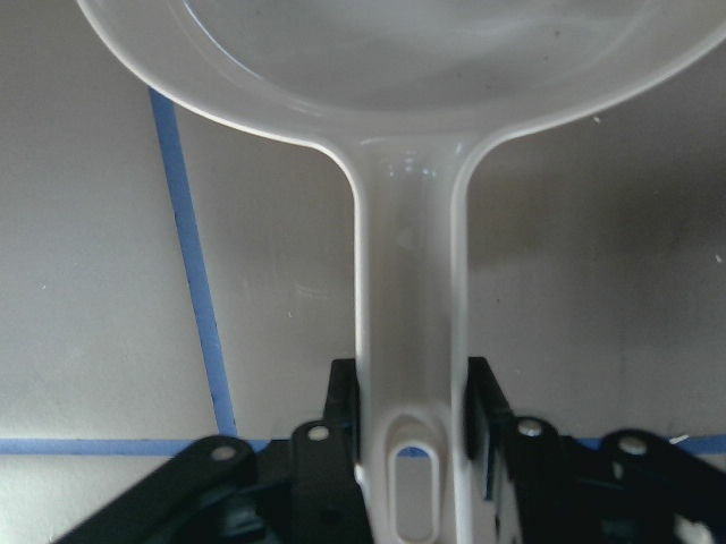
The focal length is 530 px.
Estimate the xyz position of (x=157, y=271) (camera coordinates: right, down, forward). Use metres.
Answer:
(-0.101, 0.001, 0.250)

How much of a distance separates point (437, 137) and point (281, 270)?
0.114 m

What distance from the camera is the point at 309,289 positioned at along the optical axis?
24.1cm

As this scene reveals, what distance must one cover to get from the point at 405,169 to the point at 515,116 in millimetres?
37

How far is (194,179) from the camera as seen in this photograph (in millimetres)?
235

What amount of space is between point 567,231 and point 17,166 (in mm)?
249

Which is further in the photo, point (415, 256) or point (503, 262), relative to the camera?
point (503, 262)

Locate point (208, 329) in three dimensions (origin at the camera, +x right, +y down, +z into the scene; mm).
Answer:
(-79, 28, 254)

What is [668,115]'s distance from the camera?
0.202 meters

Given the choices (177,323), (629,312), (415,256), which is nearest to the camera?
(415,256)

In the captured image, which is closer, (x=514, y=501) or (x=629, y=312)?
(x=514, y=501)

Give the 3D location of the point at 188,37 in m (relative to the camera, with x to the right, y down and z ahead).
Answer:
(-0.063, -0.080, 0.183)

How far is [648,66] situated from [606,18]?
0.041 m

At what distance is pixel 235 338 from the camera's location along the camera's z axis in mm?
253

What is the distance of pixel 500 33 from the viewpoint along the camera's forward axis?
18.7 centimetres

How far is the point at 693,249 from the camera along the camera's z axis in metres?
0.214

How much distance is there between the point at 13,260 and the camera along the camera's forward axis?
259 mm

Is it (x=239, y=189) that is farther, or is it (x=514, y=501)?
(x=239, y=189)

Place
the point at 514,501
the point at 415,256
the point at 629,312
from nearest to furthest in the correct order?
the point at 514,501, the point at 415,256, the point at 629,312

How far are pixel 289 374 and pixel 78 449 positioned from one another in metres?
0.131

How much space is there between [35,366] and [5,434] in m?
0.050

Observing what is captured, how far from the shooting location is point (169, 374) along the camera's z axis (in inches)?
10.39

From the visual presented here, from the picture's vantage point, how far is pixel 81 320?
0.263m
